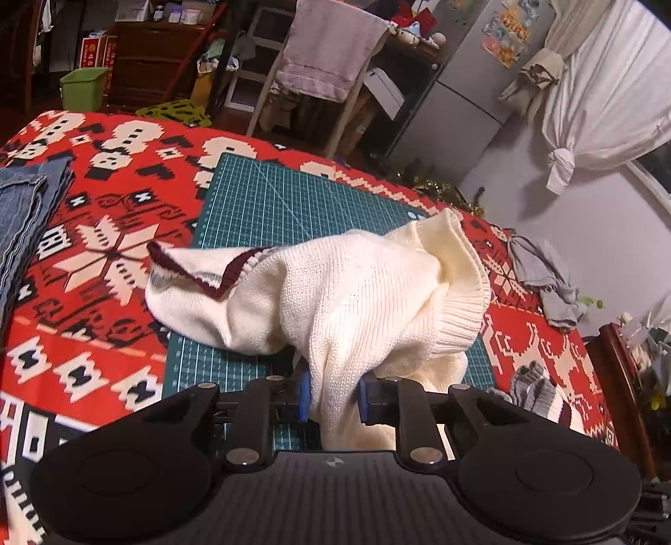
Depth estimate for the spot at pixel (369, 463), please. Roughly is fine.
Depth: 61 millimeters.
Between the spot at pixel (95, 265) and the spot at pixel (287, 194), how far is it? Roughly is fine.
214 millimeters or so.
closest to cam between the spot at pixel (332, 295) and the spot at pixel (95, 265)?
It's the spot at pixel (332, 295).
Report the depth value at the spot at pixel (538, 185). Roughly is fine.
About 1270 millimeters from the camera.
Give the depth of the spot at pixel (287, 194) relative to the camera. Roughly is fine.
That's 332 millimeters.
